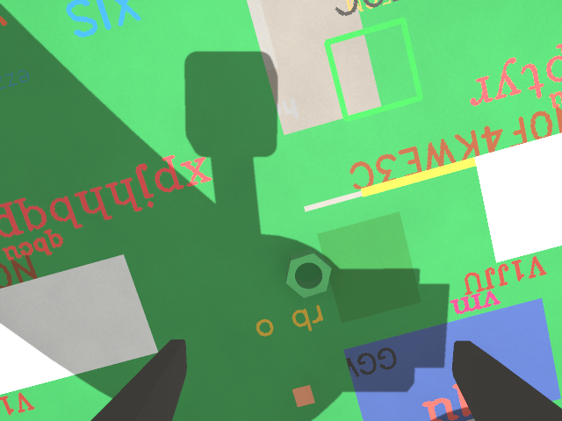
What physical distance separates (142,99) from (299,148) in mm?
62

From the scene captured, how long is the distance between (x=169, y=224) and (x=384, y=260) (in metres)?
0.087

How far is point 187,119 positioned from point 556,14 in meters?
0.142

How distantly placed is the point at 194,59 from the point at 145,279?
0.291ft

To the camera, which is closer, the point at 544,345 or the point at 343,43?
the point at 343,43

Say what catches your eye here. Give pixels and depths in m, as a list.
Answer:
- nut [313, 284]: 0.182 m

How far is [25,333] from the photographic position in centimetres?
19.1

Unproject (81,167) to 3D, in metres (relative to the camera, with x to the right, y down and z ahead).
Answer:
(-0.077, -0.017, 0.179)

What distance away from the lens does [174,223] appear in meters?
0.183

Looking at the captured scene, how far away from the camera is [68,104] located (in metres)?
0.174

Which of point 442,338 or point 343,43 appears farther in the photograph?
point 442,338

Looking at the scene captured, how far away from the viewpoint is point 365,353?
0.193 m

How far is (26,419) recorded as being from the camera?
0.198 metres

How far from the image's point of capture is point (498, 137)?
0.580 ft

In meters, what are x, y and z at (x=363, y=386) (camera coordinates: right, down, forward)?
(0.035, 0.075, 0.195)

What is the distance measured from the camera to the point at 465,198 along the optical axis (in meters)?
0.181

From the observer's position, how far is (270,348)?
192 mm
